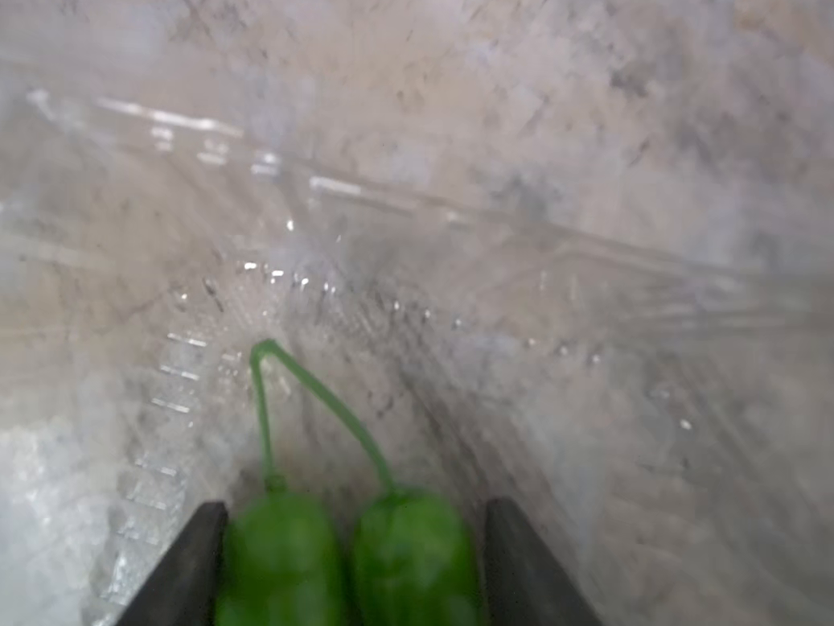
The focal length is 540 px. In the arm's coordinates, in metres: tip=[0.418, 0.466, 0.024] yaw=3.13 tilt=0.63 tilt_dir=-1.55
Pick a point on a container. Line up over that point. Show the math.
Container: pixel (186, 173)
Spot straight below the gripper: (357, 542)
Gap right in the image ~ -0.035 m
Gap up in the image ~ 0.064 m
Image right, in the arm's axes = (cos(yaw), sin(yaw)) = (cos(3.13), sin(3.13)) = (-1.000, 0.012)
Image up, in the arm's axes = (-sin(yaw), cos(yaw)) = (-0.012, -1.000)
Move = gap right * image right + gap up * image up = -0.035 * (-1.000, 0.012) + 0.064 * (-0.012, -1.000) = (0.034, -0.064) m
Target = tip + move = (0.418, 0.466) + (0.034, -0.064) = (0.452, 0.402) m
Length of the move = sqrt(0.034**2 + (-0.064)**2) = 0.072 m
Lined up before moving (within 0.02 m)? 0.072 >= 0.02, so no
